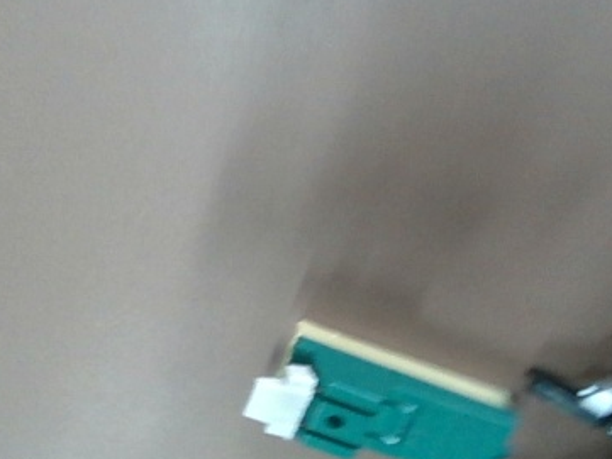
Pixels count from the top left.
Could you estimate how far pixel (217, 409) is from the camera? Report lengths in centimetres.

36.7

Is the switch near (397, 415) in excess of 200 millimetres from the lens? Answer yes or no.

yes

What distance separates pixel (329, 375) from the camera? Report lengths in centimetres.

31.0

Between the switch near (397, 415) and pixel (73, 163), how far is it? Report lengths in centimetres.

20.4

